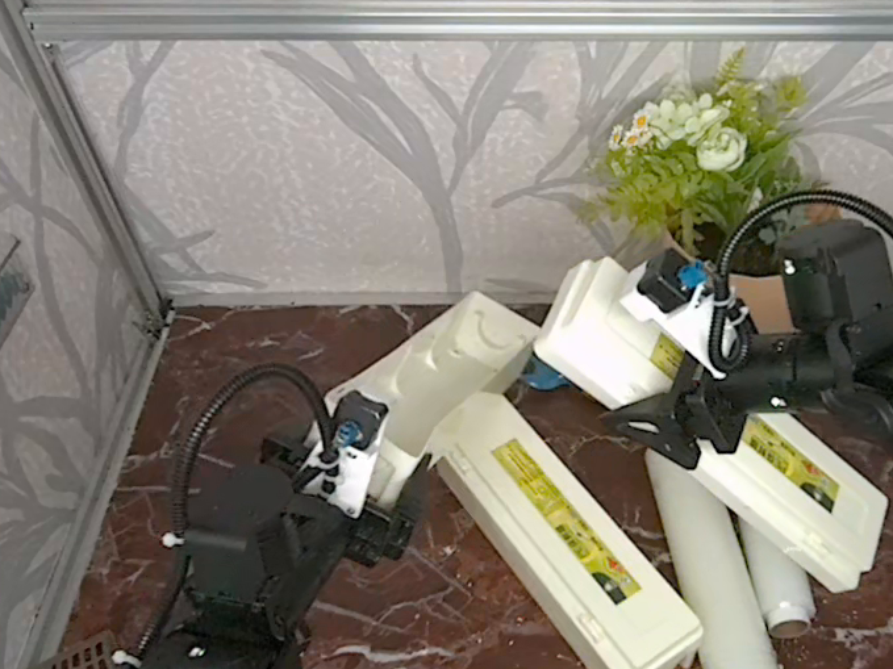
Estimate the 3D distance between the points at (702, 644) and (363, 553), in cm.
32.8
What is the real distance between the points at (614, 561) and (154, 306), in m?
0.720
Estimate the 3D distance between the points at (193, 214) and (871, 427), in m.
0.899
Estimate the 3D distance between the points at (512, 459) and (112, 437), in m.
0.524
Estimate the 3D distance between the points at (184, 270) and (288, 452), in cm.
62.7
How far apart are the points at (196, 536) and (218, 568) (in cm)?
2.3
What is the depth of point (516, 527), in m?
0.934
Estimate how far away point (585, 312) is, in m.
0.695
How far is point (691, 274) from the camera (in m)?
0.634
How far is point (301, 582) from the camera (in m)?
0.657
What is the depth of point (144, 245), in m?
1.191
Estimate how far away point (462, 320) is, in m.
1.048
